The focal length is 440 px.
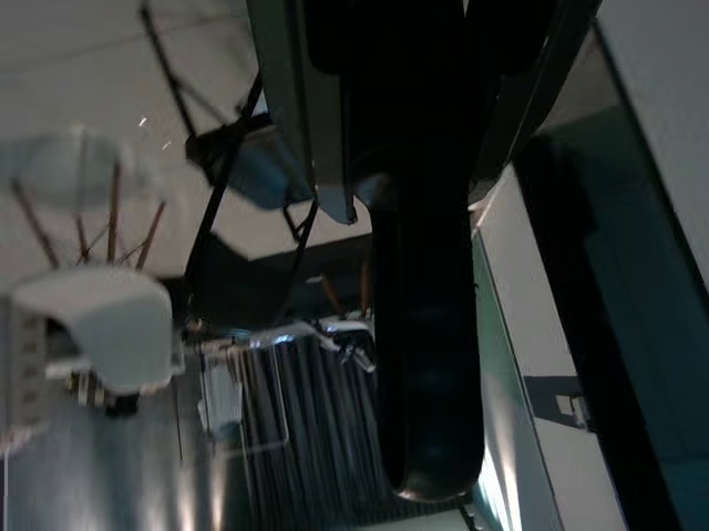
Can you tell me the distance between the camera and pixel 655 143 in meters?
1.01

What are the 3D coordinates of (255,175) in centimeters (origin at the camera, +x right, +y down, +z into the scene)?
(-22.5, -22.1, 99.1)

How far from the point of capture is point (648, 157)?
40.89 inches

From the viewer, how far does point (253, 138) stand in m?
0.86

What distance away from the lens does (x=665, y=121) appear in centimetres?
96.4

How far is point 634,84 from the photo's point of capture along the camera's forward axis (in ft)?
3.39

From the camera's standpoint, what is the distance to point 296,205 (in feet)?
3.88

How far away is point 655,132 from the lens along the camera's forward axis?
1.00 m

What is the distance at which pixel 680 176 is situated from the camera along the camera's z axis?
3.134ft

